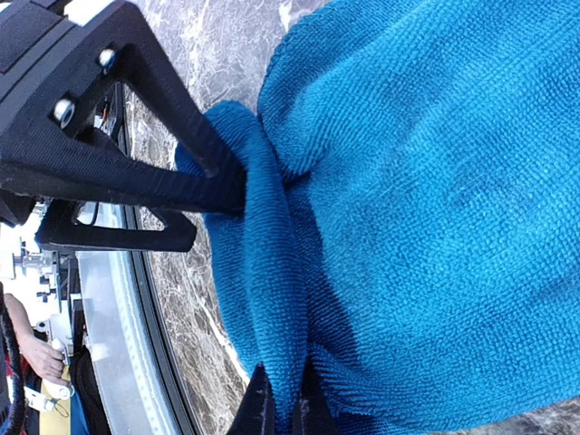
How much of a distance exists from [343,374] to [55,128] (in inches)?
3.91

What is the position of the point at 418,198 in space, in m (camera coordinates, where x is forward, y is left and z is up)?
(0.070, -0.033, 0.005)

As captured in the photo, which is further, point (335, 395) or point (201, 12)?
point (201, 12)

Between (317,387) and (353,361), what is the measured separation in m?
0.013

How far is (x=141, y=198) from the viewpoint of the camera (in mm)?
81

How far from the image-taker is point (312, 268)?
9.1 cm

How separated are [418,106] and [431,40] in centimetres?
1.8

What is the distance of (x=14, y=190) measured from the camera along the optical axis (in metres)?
0.061

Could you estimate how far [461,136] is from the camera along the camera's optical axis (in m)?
0.061

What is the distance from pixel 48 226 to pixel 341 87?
12.7 centimetres

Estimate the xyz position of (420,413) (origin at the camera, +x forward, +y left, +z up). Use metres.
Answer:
(0.067, -0.038, -0.053)

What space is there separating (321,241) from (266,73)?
6.1 centimetres

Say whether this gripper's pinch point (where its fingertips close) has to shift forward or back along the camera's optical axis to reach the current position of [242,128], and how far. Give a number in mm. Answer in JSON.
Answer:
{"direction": "forward", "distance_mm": 19}

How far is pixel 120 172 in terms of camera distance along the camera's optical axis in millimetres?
75

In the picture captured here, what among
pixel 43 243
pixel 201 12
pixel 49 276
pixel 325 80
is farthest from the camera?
pixel 49 276

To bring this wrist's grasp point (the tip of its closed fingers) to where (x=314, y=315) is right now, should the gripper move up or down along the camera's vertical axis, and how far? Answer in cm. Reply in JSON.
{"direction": "up", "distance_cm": 2.3}

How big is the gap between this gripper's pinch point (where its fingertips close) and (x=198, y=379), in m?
0.106

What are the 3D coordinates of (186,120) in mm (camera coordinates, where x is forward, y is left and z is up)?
(94, 31, 31)

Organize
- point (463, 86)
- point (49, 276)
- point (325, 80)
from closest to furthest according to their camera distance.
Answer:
point (463, 86)
point (325, 80)
point (49, 276)

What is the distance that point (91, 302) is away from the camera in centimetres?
48.4

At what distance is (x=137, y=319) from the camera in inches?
10.15

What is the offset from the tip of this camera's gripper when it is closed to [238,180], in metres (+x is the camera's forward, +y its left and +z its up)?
(0.013, 0.015, 0.065)

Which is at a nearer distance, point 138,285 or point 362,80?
point 362,80

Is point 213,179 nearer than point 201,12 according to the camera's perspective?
Yes

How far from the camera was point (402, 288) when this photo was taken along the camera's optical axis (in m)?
0.072

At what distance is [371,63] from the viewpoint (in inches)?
2.90

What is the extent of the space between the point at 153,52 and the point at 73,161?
0.149ft
